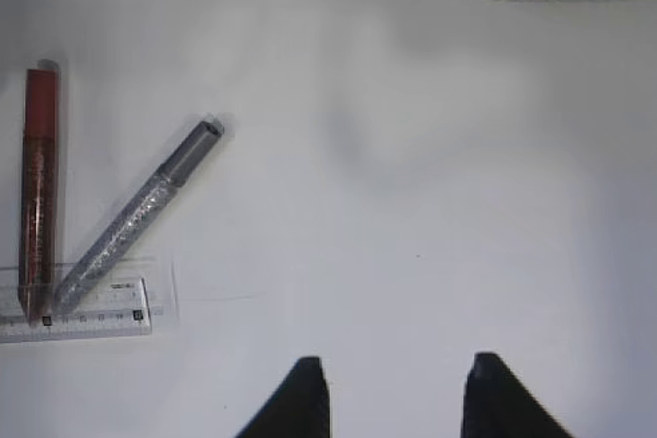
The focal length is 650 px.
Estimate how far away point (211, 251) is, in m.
0.33
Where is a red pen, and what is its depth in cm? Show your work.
Location: (39, 182)
Edge pixels: (35, 317), (43, 67)
Apparent span = sqrt((43 - 35)**2 + (317 - 67)**2) = 250 px
Real span ~ 12.4 cm
Distance = focal length * real span / apparent span = 650 * 12.4 / 250 = 32.2 cm
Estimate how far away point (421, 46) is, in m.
0.29
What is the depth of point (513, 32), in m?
0.29
